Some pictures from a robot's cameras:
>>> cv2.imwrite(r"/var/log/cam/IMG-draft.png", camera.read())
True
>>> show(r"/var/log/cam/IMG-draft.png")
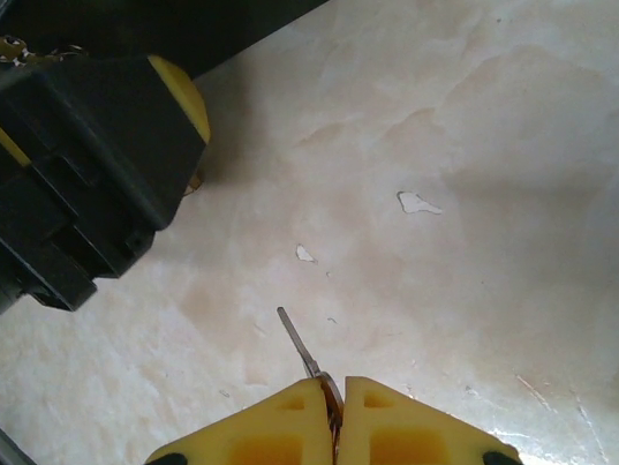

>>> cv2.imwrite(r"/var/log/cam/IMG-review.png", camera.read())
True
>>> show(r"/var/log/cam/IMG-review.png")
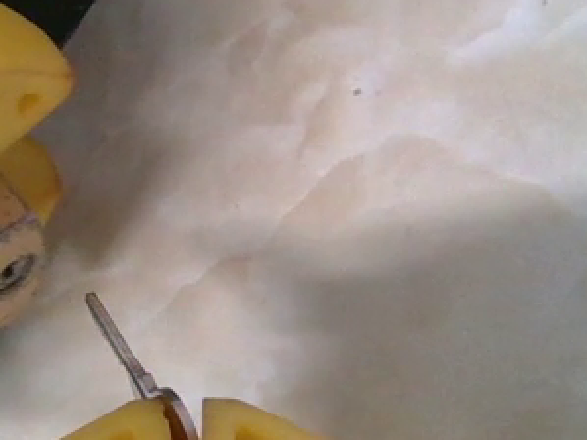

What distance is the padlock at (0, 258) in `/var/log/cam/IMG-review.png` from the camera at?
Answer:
I'd estimate 4.4 inches.
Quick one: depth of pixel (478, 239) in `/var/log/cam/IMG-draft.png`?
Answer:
Looks like 5.3 inches.
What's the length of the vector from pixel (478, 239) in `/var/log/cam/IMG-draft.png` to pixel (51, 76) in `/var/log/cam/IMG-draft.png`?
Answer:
Estimated: 5.1 inches.
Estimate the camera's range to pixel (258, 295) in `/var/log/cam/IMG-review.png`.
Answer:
4.7 inches, roughly.
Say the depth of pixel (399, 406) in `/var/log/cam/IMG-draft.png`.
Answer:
Roughly 3.0 inches.
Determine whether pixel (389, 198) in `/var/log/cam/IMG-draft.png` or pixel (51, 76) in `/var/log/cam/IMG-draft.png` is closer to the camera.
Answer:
I'd say pixel (51, 76) in `/var/log/cam/IMG-draft.png`.
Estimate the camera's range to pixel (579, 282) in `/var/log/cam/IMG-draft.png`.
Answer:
It's 4.6 inches away.
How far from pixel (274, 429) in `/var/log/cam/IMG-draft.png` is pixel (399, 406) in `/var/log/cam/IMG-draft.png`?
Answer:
It comes to 0.9 inches.
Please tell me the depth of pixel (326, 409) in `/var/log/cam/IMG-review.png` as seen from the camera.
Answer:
The depth is 4.3 inches.
